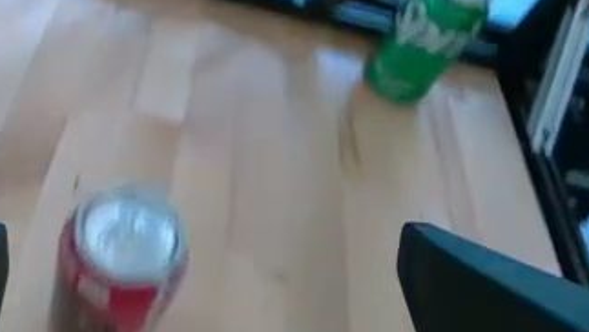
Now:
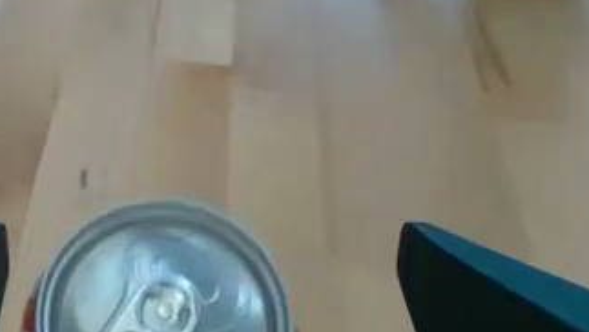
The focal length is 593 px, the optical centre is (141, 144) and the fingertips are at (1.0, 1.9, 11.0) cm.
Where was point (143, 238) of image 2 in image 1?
[119, 207]
